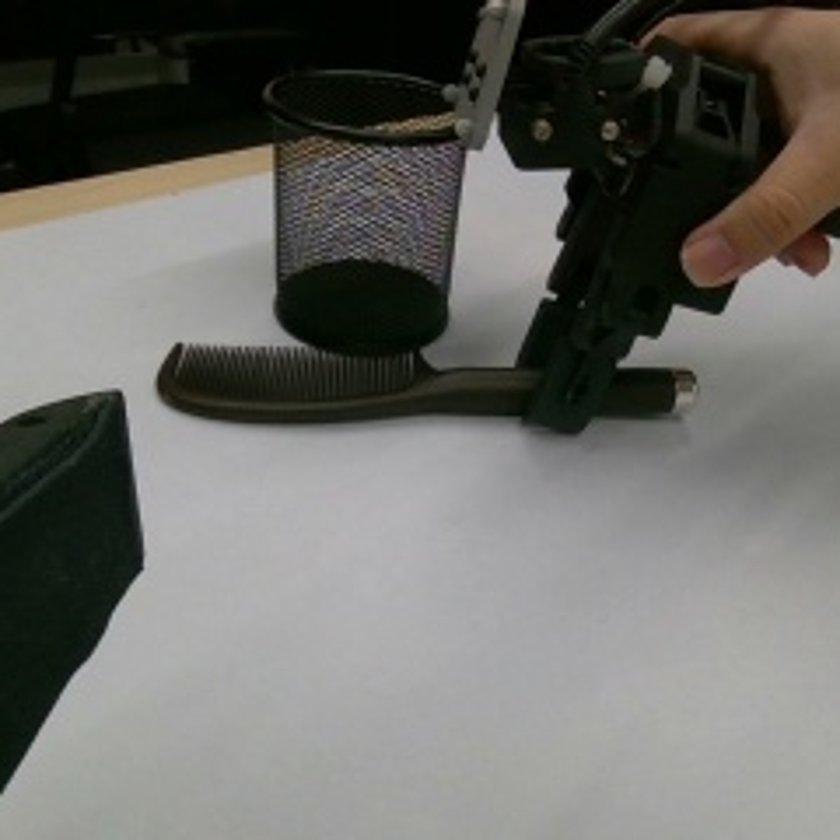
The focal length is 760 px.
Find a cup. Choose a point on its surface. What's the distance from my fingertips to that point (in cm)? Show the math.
Where the fingertips would meet: at (518, 433), depth ~ 11.2 cm
Cup: at (372, 155), depth ~ 28.3 cm
Ahead = object depth - fingertip depth = 28.3 - 11.2 = 17.1 cm
Right of the fingertips ~ -3.9 cm
Down from the fingertips ~ -10.1 cm
Total distance = sqrt(ahead**2 + right**2 + down**2) = sqrt(17.1**2 + (-3.9)**2 + (-10.1)**2) = 20.2 cm
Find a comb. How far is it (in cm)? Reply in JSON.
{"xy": [225, 383], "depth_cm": 30.4}
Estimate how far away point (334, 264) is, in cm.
31.5
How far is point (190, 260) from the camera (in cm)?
39.4
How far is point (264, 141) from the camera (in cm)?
116.8
